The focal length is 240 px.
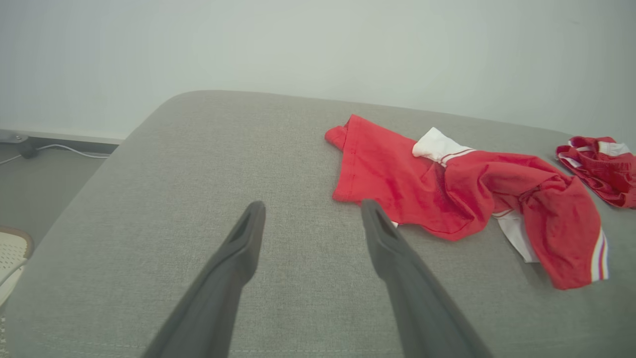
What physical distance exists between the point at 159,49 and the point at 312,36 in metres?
0.41

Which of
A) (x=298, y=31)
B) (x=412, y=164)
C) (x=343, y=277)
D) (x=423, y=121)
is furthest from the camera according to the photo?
(x=298, y=31)

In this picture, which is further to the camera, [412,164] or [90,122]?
[90,122]

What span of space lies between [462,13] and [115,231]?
2.684 feet

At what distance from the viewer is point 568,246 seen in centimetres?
23.7

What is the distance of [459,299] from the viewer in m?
0.25

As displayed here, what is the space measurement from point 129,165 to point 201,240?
17.3cm

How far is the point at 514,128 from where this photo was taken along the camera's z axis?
0.56 m

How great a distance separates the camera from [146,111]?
759 millimetres

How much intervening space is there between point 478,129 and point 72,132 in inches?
49.57

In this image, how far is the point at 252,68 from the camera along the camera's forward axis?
0.67m

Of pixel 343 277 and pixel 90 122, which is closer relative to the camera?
pixel 343 277

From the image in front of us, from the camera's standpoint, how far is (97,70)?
672 millimetres

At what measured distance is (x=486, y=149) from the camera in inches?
17.35

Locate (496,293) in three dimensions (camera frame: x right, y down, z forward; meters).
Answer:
(0.194, 0.112, 0.258)

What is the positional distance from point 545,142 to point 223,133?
66.4 centimetres

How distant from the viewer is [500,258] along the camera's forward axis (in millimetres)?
282

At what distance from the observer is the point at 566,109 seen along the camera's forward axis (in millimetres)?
729

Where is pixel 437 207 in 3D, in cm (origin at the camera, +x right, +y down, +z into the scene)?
(13.9, 2.0, 28.1)

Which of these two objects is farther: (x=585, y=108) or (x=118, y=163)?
(x=585, y=108)

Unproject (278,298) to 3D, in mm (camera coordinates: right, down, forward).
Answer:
(-37, 101, 227)

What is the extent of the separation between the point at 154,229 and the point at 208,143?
153 millimetres

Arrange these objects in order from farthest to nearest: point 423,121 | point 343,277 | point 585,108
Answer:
1. point 585,108
2. point 423,121
3. point 343,277
